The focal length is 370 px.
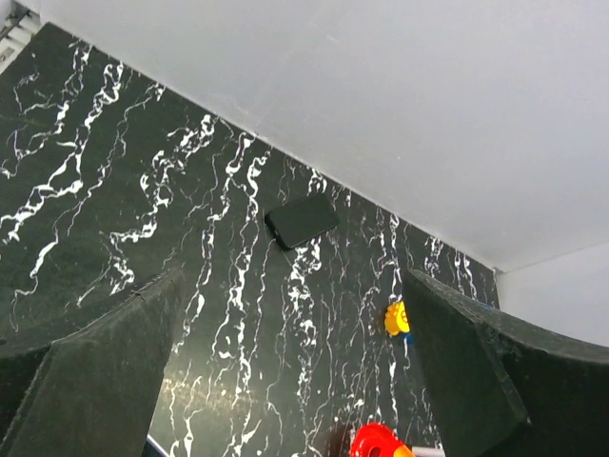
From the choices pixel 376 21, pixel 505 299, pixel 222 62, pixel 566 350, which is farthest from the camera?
pixel 505 299

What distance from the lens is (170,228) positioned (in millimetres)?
538

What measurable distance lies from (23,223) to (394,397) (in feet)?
2.006

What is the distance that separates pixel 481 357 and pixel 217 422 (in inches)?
18.14

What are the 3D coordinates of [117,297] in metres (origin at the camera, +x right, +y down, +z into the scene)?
(-0.053, 0.019, 0.108)

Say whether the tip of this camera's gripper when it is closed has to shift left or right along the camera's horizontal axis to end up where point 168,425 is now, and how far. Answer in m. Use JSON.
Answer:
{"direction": "left", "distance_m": 0.151}

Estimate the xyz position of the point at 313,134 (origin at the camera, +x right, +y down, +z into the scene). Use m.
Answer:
(0.030, -0.180, 0.694)

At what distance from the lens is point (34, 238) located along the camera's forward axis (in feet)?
1.432

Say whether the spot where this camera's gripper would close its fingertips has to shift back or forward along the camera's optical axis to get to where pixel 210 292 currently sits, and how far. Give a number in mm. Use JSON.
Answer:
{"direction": "forward", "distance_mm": 383}

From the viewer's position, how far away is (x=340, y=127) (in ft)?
2.205

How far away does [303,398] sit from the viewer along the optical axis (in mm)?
547

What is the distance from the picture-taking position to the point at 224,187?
2.024 ft

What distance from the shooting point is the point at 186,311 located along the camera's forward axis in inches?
19.76

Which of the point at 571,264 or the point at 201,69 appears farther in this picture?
the point at 571,264

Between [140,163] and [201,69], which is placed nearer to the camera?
[140,163]

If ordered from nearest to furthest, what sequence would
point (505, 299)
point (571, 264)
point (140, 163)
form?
point (140, 163), point (571, 264), point (505, 299)

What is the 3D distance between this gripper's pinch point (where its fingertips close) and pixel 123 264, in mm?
401

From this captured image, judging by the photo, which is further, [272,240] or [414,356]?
[414,356]

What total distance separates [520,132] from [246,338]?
0.570 meters

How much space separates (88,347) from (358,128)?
0.643 m

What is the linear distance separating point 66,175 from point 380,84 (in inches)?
18.75

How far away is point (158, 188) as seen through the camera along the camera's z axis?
55.1 centimetres

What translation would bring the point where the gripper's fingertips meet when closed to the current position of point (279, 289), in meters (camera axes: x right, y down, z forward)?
(-0.027, 0.075, 0.449)

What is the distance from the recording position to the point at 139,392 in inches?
4.29

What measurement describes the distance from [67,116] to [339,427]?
23.66 inches

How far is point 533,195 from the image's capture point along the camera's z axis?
76.1 cm

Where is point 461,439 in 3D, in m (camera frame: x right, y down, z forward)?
(0.044, 0.055, 0.098)
